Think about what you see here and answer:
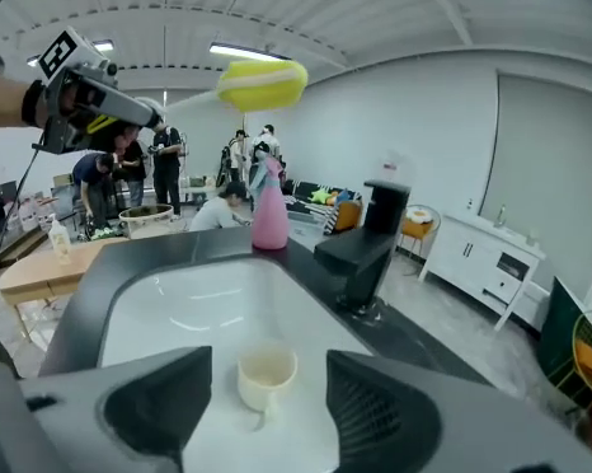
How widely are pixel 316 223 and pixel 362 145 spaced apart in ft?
4.993

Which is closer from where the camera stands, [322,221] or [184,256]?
[184,256]

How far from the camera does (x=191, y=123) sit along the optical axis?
3.387 m

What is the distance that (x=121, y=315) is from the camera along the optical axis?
190mm

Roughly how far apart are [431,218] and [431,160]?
2.424ft

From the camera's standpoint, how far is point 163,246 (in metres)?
0.385

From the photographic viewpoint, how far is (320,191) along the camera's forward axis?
3.506 metres

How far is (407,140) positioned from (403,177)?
0.497 m

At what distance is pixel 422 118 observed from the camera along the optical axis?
2.076 meters

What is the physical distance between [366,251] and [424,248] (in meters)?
2.638

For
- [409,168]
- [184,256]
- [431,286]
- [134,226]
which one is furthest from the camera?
[409,168]

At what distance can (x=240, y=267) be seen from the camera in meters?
0.373

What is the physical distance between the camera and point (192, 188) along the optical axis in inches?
145.11

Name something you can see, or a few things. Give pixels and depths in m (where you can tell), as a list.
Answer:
- cream cup (266, 375)
- black faucet (363, 258): 0.174 m

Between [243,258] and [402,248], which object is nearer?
[243,258]

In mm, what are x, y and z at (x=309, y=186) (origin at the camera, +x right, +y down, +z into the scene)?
(272, -999, 3804)

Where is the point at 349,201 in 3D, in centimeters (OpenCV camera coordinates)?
(82.8, -54.0, 292.4)

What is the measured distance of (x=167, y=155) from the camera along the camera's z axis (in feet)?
7.785
